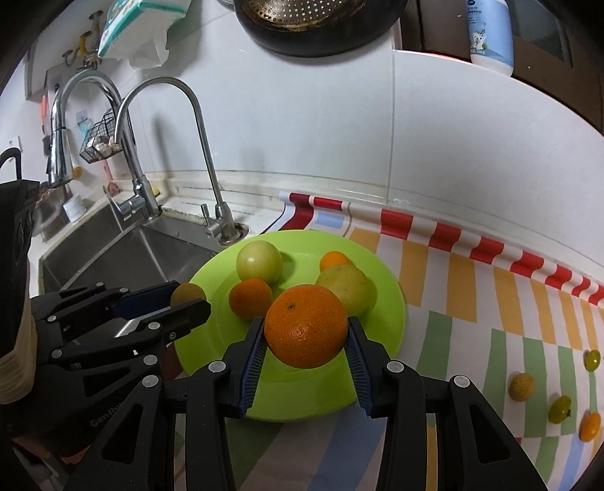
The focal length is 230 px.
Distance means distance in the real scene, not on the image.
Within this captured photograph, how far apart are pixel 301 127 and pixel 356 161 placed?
3.55 inches

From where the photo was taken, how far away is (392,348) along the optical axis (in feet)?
0.546

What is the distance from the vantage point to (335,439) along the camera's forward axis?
0.131 m

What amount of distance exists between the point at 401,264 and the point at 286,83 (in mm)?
283

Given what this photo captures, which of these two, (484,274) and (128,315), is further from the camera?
(484,274)

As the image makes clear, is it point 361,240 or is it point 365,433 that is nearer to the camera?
point 365,433

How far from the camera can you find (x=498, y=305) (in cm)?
19.8

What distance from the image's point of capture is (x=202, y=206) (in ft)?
0.954

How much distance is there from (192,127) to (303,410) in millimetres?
486

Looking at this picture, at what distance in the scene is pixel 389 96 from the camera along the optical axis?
21.0 cm

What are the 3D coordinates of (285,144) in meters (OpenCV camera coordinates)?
(-0.030, -0.173, 0.317)

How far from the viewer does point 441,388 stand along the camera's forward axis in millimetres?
62

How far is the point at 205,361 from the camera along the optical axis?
0.561 feet

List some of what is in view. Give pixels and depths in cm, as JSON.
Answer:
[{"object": "striped mat", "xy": [467, 303], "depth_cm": 20.9}]

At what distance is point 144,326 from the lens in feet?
0.337

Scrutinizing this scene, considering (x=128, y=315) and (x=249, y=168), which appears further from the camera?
(x=249, y=168)

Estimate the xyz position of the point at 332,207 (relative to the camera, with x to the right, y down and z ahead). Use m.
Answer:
(0.038, -0.074, 0.318)

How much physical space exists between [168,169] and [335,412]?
1.988ft
